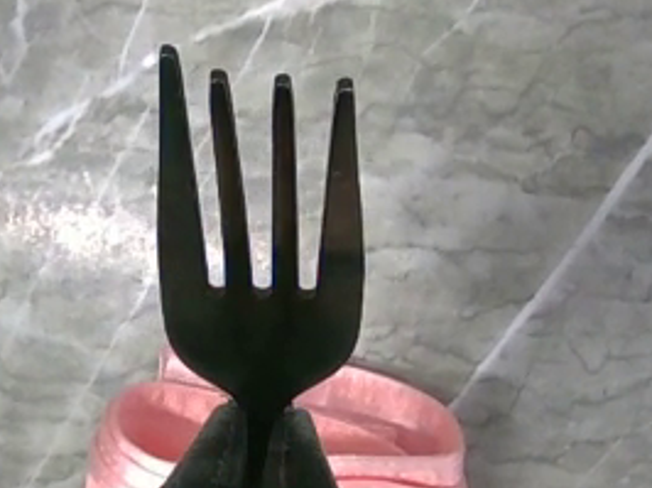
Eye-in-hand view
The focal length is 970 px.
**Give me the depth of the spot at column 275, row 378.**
Approximately 136 mm.

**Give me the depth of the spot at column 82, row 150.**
Approximately 220 mm.

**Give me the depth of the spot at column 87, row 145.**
Approximately 219 mm.

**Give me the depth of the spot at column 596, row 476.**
Approximately 219 mm.

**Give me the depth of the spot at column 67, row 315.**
Approximately 231 mm.

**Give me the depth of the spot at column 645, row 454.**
Approximately 216 mm.

